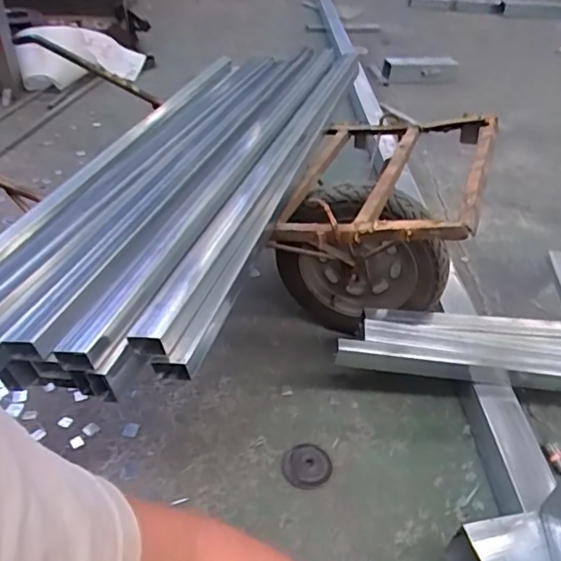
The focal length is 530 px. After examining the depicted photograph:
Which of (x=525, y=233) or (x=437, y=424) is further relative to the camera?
(x=525, y=233)

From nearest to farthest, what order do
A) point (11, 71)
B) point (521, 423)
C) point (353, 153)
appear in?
point (521, 423), point (353, 153), point (11, 71)

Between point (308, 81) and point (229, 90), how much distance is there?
0.202 metres

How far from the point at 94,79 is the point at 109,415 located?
3.962 ft

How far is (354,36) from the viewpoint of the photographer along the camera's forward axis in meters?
2.692

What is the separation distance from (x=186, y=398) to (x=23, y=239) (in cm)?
43.7

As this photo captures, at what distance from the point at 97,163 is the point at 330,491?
75.1cm

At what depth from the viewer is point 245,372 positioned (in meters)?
1.130

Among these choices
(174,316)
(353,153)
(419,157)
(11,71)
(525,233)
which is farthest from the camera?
(11,71)

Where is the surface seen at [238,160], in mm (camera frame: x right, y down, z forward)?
(-78, -220, 974)

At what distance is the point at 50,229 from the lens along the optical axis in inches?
34.00

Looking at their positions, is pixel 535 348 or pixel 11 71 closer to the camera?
pixel 535 348

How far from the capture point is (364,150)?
1265 mm

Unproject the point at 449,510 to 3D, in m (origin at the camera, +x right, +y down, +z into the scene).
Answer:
(0.297, 0.404, 0.930)

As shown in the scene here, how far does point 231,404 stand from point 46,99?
1.463 metres

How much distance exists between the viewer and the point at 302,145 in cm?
110.1

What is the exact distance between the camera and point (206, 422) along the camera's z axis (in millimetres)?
1048

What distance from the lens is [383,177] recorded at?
3.170ft

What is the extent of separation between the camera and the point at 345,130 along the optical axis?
1191mm

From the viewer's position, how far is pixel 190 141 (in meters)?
1.055

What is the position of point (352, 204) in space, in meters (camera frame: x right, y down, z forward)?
(0.141, -0.149, 1.042)

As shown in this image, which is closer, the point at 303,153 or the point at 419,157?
the point at 303,153

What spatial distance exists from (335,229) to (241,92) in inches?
23.56
